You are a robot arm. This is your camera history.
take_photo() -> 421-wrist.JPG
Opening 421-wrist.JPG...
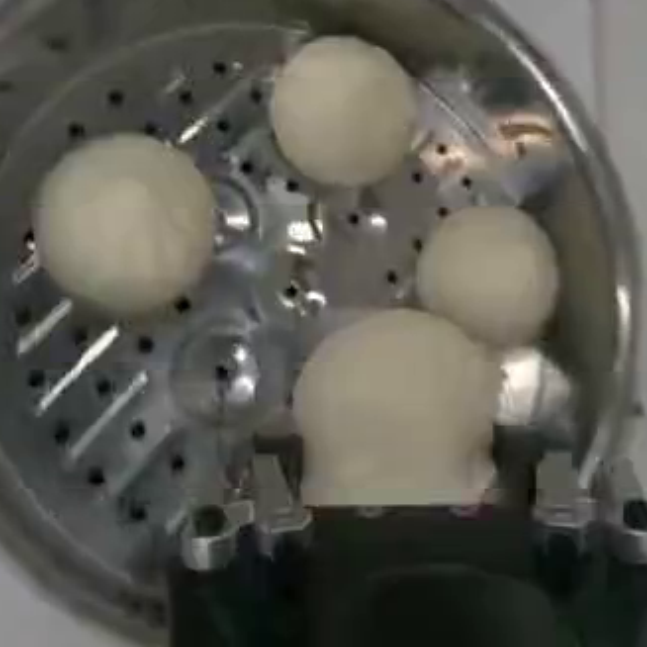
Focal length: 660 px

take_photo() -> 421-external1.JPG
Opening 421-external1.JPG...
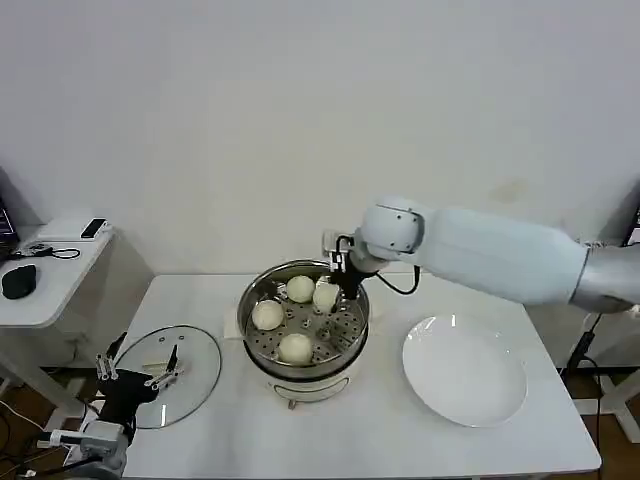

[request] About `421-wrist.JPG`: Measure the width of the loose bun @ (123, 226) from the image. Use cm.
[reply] 7cm
